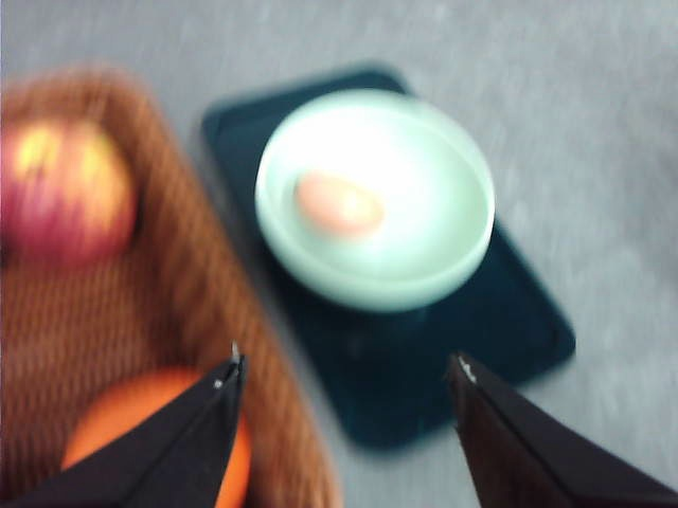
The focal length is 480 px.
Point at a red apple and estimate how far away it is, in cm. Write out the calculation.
Location: (69, 193)
Edges: (68, 121), (68, 265)
Span in the image = 265 - 121 = 144 px
Physical span ~ 7.4 cm
Depth = focal length * physical span / span in the image = 480 * 7.4 / 144 = 24.7 cm
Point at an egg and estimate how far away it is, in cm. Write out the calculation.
Location: (337, 205)
Edges: (297, 186), (378, 227)
Span in the image = sqrt((378 - 297)**2 + (227 - 186)**2) = 91 px
Physical span ~ 6.2 cm
Depth = focal length * physical span / span in the image = 480 * 6.2 / 91 = 32.7 cm
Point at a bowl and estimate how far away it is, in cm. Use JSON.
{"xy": [379, 140], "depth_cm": 32.6}
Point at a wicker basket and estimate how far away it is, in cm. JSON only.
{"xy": [171, 302], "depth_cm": 27.9}
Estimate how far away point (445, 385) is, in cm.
29.1
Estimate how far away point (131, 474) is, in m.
0.075
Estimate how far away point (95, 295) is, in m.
0.275
